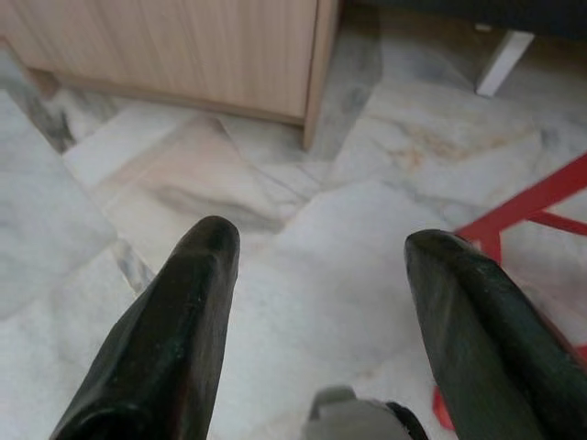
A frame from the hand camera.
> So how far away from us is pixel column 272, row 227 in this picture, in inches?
26.7 in
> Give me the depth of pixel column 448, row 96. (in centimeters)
86.3 cm
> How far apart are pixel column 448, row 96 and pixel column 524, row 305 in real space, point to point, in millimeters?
907 mm
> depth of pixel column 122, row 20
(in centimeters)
56.9 cm
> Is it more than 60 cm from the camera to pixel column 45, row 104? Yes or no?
yes
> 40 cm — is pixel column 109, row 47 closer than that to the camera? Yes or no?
no
